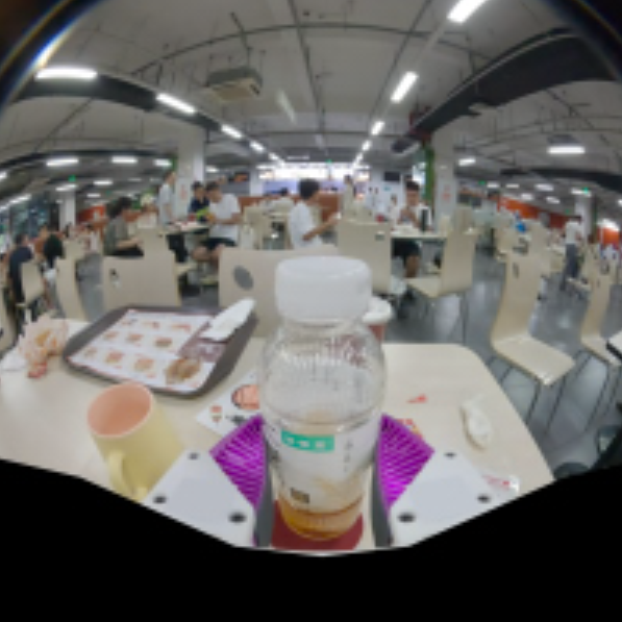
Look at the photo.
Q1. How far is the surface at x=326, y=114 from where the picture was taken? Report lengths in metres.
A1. 5.505 metres

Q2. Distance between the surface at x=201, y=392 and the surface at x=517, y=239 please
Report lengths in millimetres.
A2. 5038 millimetres

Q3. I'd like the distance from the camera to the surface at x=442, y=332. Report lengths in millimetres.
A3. 2152 millimetres

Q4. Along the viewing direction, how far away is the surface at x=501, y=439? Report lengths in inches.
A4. 10.3 inches

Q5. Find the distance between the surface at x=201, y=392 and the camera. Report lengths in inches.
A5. 14.1 inches

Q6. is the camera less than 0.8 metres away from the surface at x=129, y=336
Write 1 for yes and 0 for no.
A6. 1

